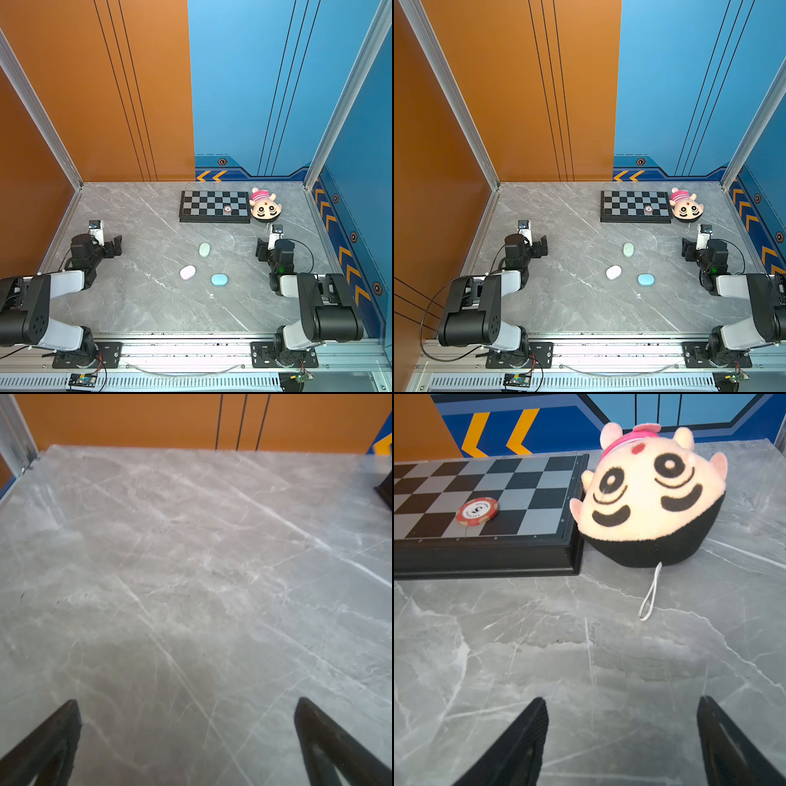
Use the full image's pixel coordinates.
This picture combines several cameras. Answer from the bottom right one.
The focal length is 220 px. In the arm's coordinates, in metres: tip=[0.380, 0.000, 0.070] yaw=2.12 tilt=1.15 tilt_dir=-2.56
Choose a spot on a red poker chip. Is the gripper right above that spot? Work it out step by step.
Red poker chip: at (477, 511)
Spot straight below the gripper: (625, 730)
Gap right in the image ~ -0.143 m
Gap up in the image ~ 0.168 m
Image right, in the arm's axes = (cos(yaw), sin(yaw)) = (cos(2.12), sin(2.12)) = (-0.522, 0.853)
Image up, in the arm's axes = (-sin(yaw), cos(yaw)) = (-0.853, -0.522)
Move = gap right * image right + gap up * image up = -0.143 * (-0.522, 0.853) + 0.168 * (-0.853, -0.522) = (-0.069, -0.210) m
Goal = tip + move = (0.380, 0.000) + (-0.069, -0.210) = (0.311, -0.210) m
Length of the move = sqrt((-0.069)**2 + (-0.210)**2) = 0.221 m
Lined up (within 0.02 m)? 0.221 >= 0.02, so no
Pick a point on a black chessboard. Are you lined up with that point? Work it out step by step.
Black chessboard: at (413, 490)
Spot straight below the gripper: (625, 730)
Gap right in the image ~ -0.239 m
Gap up in the image ~ 0.218 m
Image right, in the arm's axes = (cos(yaw), sin(yaw)) = (cos(2.12), sin(2.12)) = (-0.522, 0.853)
Image up, in the arm's axes = (-sin(yaw), cos(yaw)) = (-0.853, -0.522)
Move = gap right * image right + gap up * image up = -0.239 * (-0.522, 0.853) + 0.218 * (-0.853, -0.522) = (-0.061, -0.318) m
Goal = tip + move = (0.380, 0.000) + (-0.061, -0.318) = (0.319, -0.318) m
Length of the move = sqrt((-0.061)**2 + (-0.318)**2) = 0.324 m
Lined up (within 0.02 m)? 0.324 >= 0.02, so no
